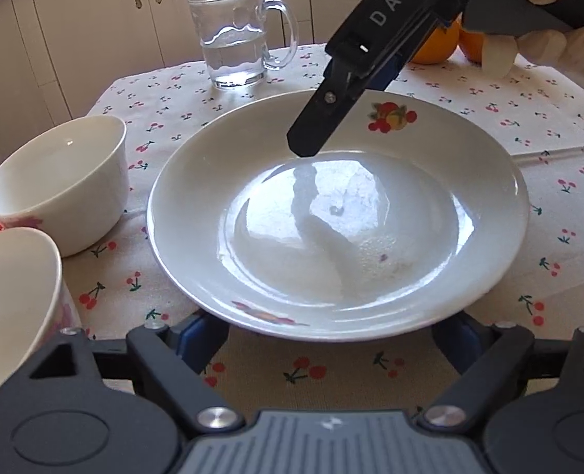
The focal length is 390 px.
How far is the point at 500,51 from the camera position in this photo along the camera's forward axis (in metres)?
0.15

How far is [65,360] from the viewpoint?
3.33 inches

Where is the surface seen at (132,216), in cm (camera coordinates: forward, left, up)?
(23.9, 10.5, 1.2)

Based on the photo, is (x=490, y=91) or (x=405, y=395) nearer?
(x=405, y=395)

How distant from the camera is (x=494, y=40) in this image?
150 millimetres

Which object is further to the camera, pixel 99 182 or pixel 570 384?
pixel 99 182

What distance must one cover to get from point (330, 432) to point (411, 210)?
0.15 metres

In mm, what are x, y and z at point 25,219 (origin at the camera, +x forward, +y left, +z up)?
(169, 141, 7)

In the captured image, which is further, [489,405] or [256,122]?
[256,122]

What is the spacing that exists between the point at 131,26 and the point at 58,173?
0.94 meters

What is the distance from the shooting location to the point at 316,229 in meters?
0.19

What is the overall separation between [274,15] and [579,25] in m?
1.02

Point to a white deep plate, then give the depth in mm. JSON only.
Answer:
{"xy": [336, 222], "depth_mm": 189}

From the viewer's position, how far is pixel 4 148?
3.738 ft

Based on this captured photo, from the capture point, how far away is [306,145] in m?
0.17

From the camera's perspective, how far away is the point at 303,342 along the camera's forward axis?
0.540 ft

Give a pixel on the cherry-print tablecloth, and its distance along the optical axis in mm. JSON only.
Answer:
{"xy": [336, 372], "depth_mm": 152}

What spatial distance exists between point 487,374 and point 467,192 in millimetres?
127

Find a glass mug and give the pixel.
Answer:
[242,40]

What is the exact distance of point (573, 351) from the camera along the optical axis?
0.07m
